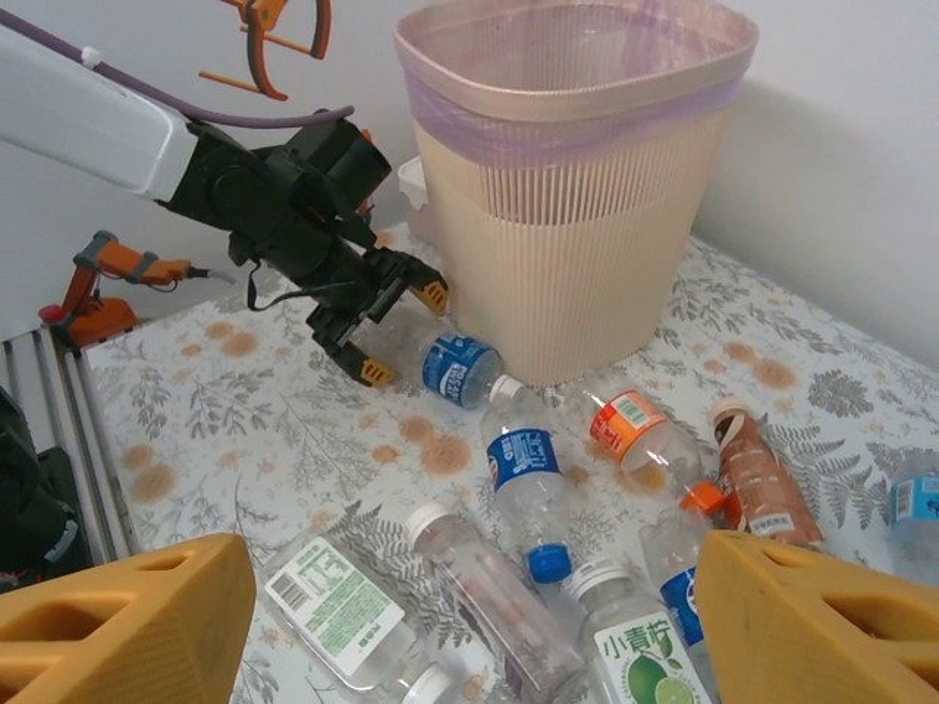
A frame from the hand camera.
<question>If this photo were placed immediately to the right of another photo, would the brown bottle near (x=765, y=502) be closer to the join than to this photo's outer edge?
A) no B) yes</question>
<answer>A) no</answer>
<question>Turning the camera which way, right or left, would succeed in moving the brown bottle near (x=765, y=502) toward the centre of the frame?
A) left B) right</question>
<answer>B) right</answer>
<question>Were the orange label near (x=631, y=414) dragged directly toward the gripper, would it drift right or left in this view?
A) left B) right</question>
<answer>A) left</answer>
